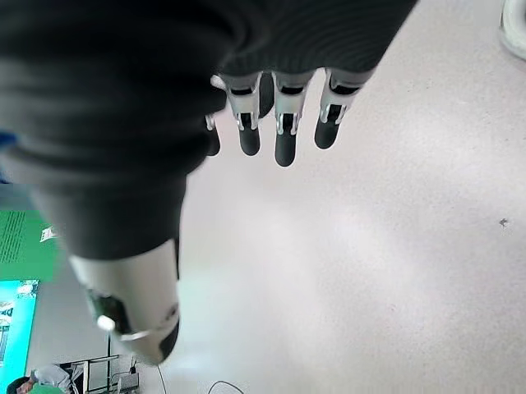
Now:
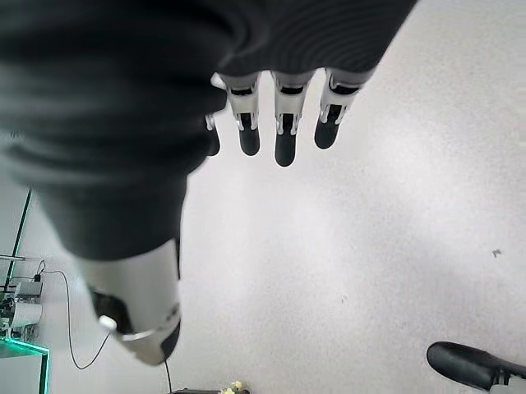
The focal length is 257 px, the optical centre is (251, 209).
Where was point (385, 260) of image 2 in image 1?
[413, 260]
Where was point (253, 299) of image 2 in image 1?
[316, 332]
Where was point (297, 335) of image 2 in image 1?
[365, 355]
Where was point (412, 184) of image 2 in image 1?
[408, 187]
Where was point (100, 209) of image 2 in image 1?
on the gripper
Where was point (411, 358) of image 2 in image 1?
[471, 345]
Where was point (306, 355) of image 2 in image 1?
[380, 372]
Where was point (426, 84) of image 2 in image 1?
[387, 104]
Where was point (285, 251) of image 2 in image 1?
[328, 279]
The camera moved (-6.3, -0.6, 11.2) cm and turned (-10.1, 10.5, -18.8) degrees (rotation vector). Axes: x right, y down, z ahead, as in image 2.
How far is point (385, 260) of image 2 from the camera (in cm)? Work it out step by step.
Same point in image 1: (413, 260)
Lens distortion: small
With the camera's turn undone = (413, 260) rotated by (10.1, -10.5, 18.8) degrees = (336, 249)
Disparity in x = 336 - 385 = -49 px
Pixels from centre = 336 - 251 = 85 px
Depth = (focal length * move right - pixels from centre * move ahead) / disparity = (257 * (-6.3) - 85 * 11.2) / (-49) = (-1619.1 - 952) / (-49) = -2571.1 / (-49) = 52.5 cm
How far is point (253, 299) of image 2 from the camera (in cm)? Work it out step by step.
Same point in image 1: (316, 332)
Lens distortion: small
With the camera's turn undone = (316, 332) rotated by (10.1, -10.5, 18.8) degrees = (233, 285)
Disparity in x = 233 - 253 = -20 px
Pixels from centre = 233 - 251 = -18 px
Depth = (focal length * move right - pixels from centre * move ahead) / disparity = (257 * (-6.3) - (-18) * 11.2) / (-20) = (-1619.1 - (-201.6)) / (-20) = -1417.5 / (-20) = 70.9 cm
